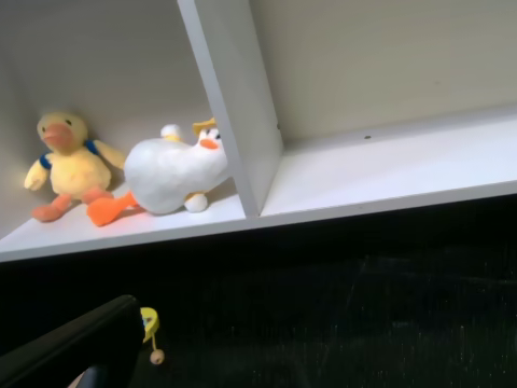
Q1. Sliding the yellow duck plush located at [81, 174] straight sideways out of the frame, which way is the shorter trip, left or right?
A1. left

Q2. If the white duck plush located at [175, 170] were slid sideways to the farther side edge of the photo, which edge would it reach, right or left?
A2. right

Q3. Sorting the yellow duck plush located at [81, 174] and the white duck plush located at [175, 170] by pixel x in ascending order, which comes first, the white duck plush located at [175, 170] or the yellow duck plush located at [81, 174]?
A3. the yellow duck plush

